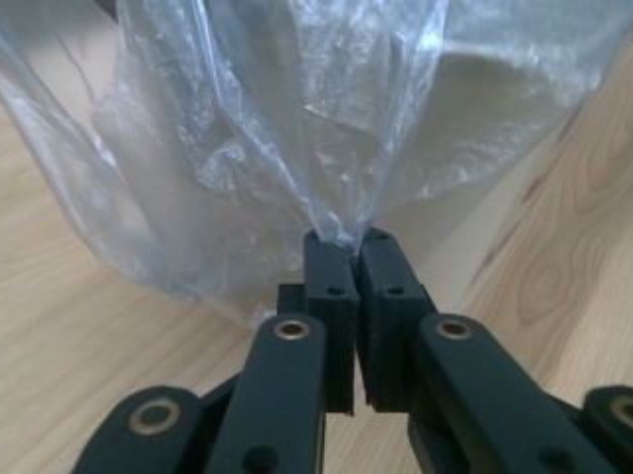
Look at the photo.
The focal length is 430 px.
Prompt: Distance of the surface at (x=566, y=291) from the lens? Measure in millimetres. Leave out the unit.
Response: 224

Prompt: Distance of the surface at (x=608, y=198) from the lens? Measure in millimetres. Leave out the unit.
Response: 276

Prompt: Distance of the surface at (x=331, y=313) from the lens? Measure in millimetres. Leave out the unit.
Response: 79

